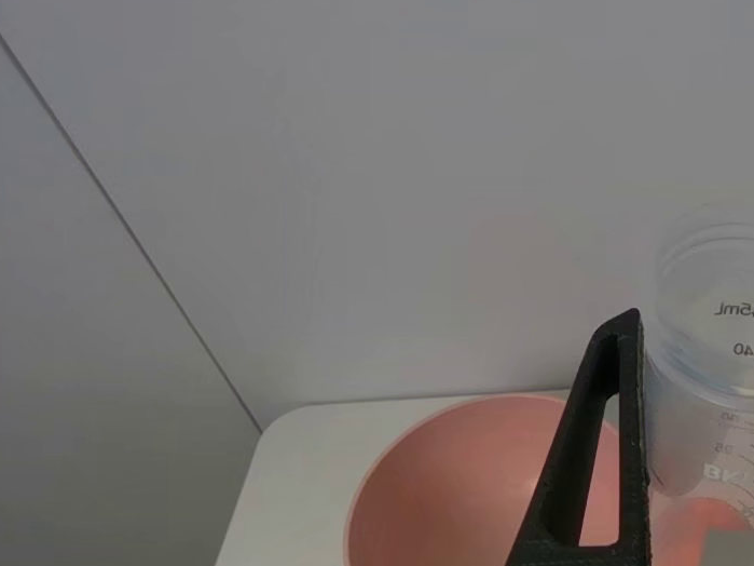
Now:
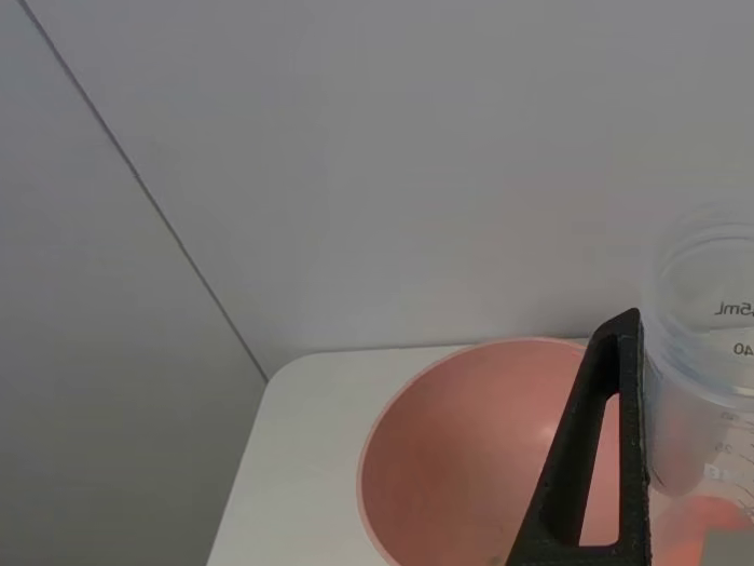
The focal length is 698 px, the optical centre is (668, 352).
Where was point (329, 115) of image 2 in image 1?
[323, 183]
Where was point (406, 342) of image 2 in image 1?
[397, 395]
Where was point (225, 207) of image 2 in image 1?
[222, 269]
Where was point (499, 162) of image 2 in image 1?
[488, 225]
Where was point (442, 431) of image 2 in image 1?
[430, 486]
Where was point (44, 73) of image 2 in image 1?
[52, 148]
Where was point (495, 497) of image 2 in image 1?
[482, 551]
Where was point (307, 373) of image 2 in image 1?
[300, 425]
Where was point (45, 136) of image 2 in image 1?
[51, 204]
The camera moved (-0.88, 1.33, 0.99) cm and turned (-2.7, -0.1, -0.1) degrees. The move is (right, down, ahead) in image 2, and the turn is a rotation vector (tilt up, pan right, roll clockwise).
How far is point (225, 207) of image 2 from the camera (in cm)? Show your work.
In image 1: (222, 269)
Lens distortion: small
Without the rotation = (222, 269) rotated by (2.7, 0.1, 0.1) degrees = (221, 235)
Shift in y = 235 - 207 = 28 px
Pixels from centre = 235 - 352 = -117 px
Depth = (focal length × move down - pixels from centre × move ahead) / shift = (698 × 1.33 - (-117) × 0.99) / 28 = (928.34 - (-115.83)) / 28 = 1044.17 / 28 = 37.3 cm
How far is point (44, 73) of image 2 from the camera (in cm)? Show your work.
In image 1: (52, 148)
Lens distortion: too large to triangulate
Depth by eye ≈ 31.0 cm
